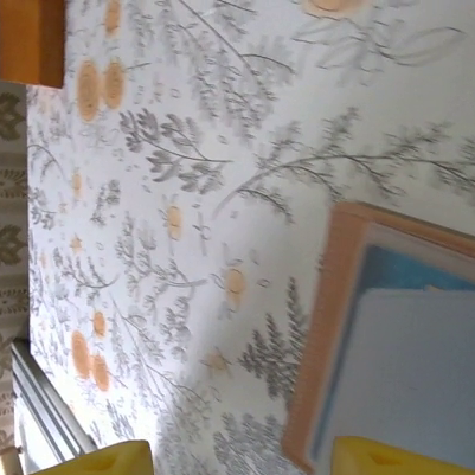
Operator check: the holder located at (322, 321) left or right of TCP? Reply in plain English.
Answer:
Relative to the end effector, the holder located at (322, 321) falls on the right.
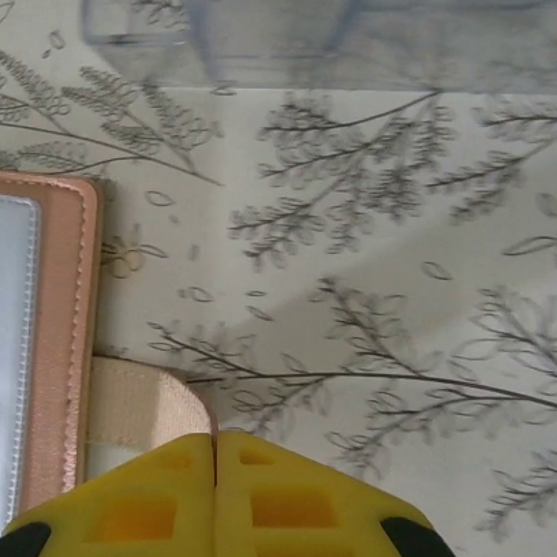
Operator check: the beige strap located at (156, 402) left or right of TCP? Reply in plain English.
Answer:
Relative to the end effector, the beige strap located at (156, 402) falls on the left.
